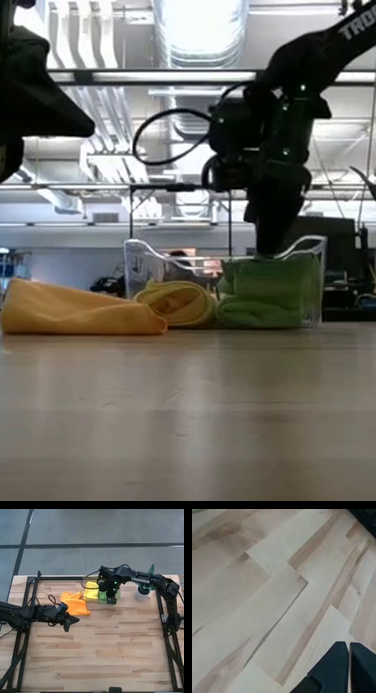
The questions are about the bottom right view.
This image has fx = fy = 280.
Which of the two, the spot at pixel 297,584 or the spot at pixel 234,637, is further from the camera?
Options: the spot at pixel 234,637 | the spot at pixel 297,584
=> the spot at pixel 297,584
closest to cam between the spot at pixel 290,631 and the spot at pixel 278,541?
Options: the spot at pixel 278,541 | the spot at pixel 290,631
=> the spot at pixel 290,631
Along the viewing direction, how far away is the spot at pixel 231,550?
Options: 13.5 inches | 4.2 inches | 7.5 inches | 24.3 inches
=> 13.5 inches
